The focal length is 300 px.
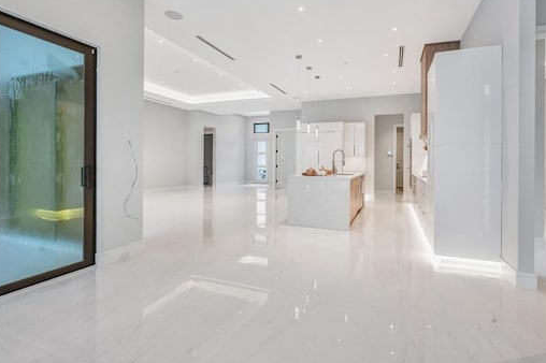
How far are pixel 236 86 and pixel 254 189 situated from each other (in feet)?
13.6

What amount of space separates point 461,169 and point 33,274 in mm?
4425

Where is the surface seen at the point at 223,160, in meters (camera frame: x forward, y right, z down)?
(13.64, -2.26, -0.99)

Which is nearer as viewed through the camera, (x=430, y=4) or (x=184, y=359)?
(x=184, y=359)

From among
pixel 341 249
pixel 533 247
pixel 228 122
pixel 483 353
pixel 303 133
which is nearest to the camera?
pixel 483 353

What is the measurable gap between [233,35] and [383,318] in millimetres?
4877

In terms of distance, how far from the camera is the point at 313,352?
1.80 metres

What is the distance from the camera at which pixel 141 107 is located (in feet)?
12.5

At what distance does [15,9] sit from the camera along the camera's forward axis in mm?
2538

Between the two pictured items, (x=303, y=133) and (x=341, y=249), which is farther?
(x=303, y=133)

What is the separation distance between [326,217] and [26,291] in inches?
154

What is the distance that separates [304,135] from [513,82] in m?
7.77

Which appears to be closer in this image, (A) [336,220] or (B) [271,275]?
(B) [271,275]

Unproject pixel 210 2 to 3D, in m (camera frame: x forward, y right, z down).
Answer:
(4.00, -0.86, -2.49)

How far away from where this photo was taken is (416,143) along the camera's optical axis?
8.34 meters

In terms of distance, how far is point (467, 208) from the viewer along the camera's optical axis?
322 cm

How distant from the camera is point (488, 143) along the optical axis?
3.04 meters

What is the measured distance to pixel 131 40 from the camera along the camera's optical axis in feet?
11.9

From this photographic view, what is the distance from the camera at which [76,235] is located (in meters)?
3.23

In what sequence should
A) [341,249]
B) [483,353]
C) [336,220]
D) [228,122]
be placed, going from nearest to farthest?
1. [483,353]
2. [341,249]
3. [336,220]
4. [228,122]

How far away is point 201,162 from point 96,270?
946 cm

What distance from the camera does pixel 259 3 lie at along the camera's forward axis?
13.1 feet

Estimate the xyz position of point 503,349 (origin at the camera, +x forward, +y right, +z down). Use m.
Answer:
(1.80, 1.40, 1.01)
